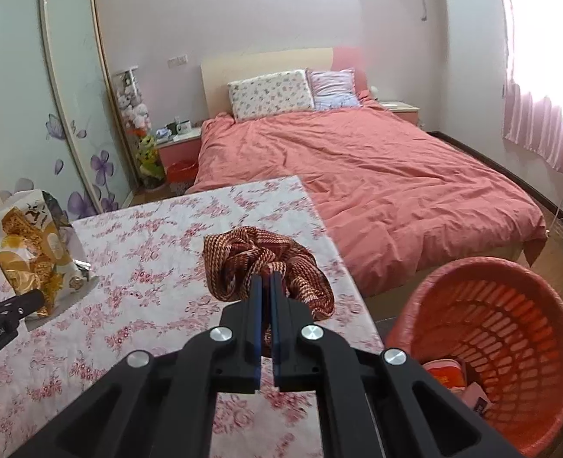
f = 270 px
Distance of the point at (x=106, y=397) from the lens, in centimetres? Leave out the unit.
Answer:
4.4
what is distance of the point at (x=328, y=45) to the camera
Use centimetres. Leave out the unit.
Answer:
202.8
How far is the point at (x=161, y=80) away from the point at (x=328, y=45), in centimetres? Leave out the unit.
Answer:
157.2
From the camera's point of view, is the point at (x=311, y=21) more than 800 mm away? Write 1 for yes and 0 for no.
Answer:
1
